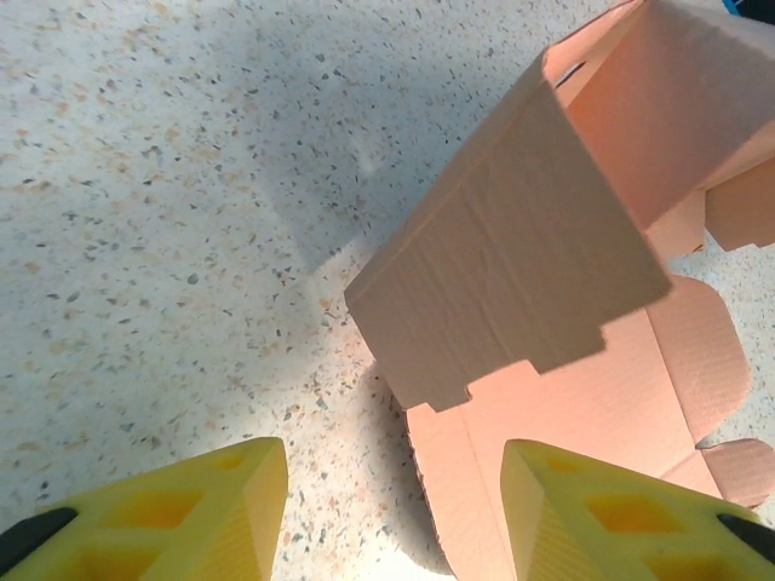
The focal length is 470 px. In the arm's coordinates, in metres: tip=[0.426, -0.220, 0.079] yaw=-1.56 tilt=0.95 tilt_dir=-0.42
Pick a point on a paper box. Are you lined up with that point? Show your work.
Paper box: pixel (523, 271)
Where the gripper would land if lowered straight down: (289, 462)
Gap right in the image ≈ 0.014 m
Gap up in the image ≈ 0.036 m
Image right, in the arm's axes = (cos(yaw), sin(yaw)) = (cos(-1.56), sin(-1.56)) = (0.011, -1.000)
Image up, in the arm's axes = (-sin(yaw), cos(yaw)) = (1.000, 0.011)
Move = gap right × image right + gap up × image up = 0.014 × (0.011, -1.000) + 0.036 × (1.000, 0.011) = (0.036, -0.014) m
Target = tip + move = (0.426, -0.220) + (0.036, -0.014) = (0.462, -0.234) m
Length of the move = √(0.036² + (-0.014)²) = 0.039 m
Lined up (within 0.02 m)? 0.039 ≥ 0.02, so no
